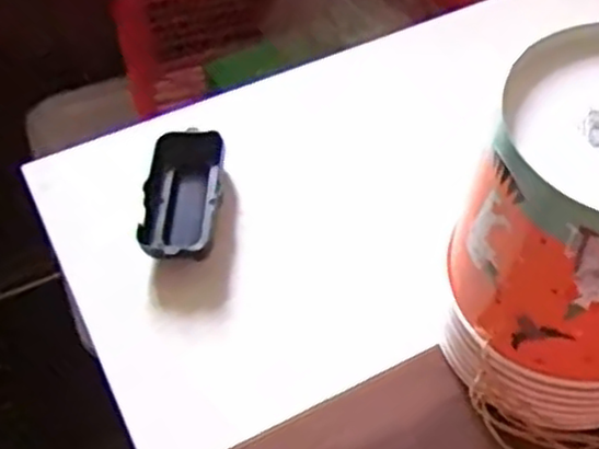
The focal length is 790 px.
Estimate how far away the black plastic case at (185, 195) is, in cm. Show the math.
Opposite edges: (191, 130), (171, 259)
Actual span ≈ 9.3 cm
Span in the image = √((191 − 171)² + (259 − 130)²) = 131 px
Depth = focal length × actual span / span in the image = 790 × 9.3 / 131 = 56.1 cm
